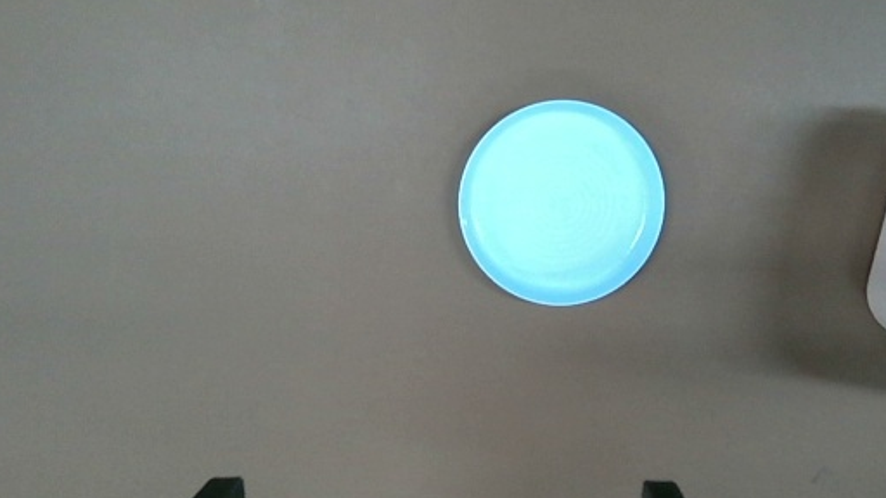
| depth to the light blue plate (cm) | 61.6 |
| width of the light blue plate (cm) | 18.6 |
